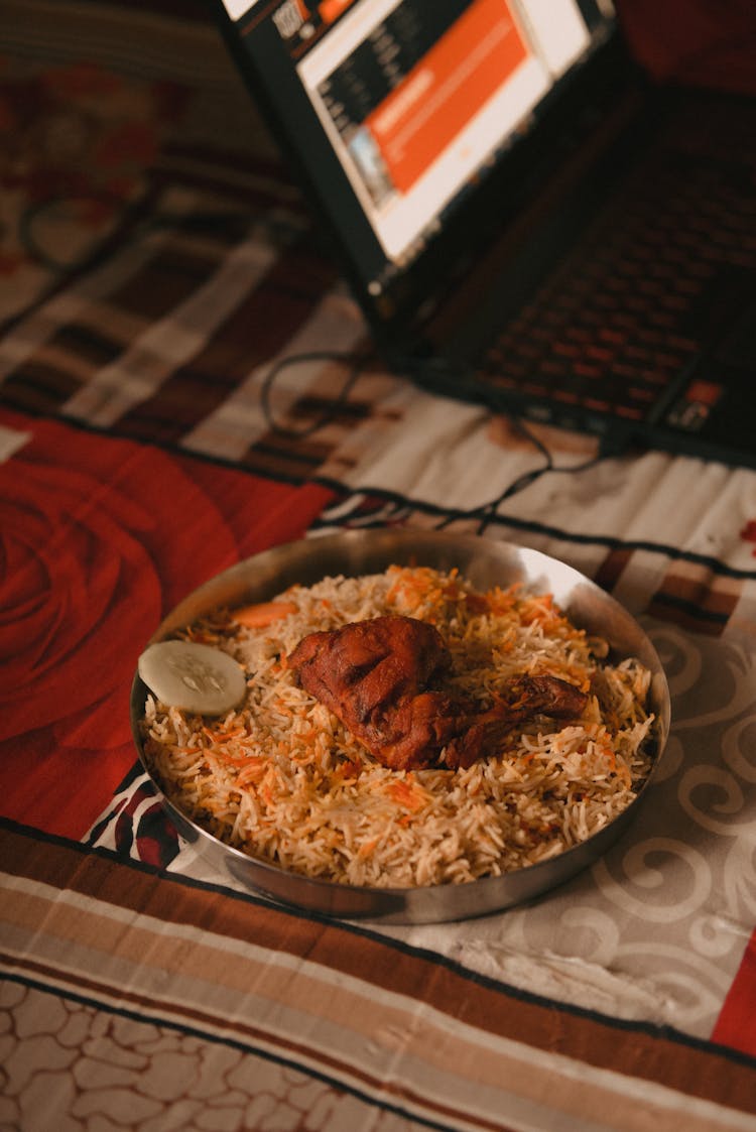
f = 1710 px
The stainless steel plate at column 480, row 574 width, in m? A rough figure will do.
Roughly 0.22 m.
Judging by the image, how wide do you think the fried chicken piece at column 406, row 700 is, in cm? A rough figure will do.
Roughly 6 cm.
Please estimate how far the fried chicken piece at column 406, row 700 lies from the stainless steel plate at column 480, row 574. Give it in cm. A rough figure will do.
Roughly 13 cm.
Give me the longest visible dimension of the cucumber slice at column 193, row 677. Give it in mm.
Roughly 50 mm.
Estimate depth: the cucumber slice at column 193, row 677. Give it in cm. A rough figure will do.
Roughly 79 cm.
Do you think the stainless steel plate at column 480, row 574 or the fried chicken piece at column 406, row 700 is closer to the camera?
The fried chicken piece.
